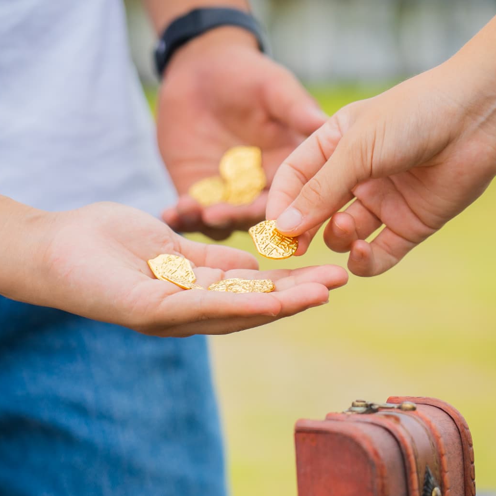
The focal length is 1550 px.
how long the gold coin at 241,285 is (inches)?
1.3 inches
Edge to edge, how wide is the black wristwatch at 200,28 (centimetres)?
1.7 centimetres
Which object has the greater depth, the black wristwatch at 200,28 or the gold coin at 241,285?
the black wristwatch
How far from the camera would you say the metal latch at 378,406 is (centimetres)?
71.3 centimetres
